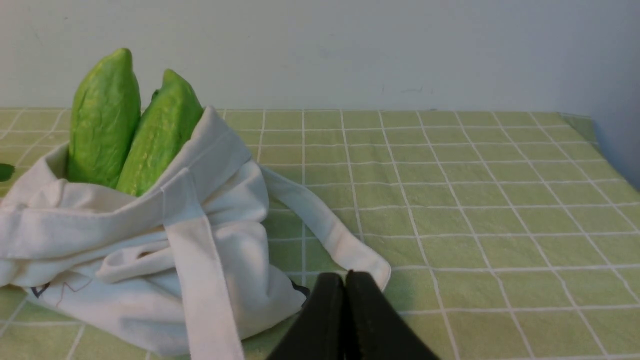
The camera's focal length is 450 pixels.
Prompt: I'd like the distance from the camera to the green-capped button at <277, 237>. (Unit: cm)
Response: no green-capped button in this image

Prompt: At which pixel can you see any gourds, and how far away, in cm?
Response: <129, 124>, 30.5 cm

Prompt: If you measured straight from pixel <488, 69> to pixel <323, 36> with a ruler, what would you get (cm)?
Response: around 20.1 cm

